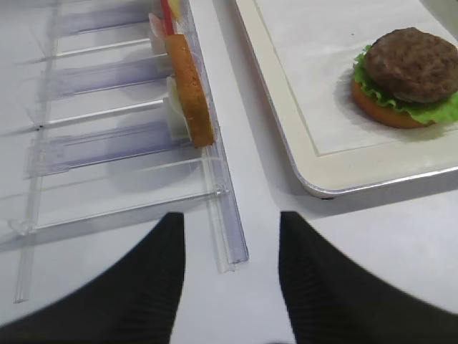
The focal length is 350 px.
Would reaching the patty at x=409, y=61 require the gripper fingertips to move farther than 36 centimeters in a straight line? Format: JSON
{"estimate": false}
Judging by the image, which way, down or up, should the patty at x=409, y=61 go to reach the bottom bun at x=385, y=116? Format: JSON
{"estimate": "down"}
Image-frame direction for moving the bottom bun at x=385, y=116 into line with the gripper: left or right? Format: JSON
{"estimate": "left"}
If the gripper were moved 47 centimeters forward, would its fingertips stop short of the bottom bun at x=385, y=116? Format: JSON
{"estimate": false}
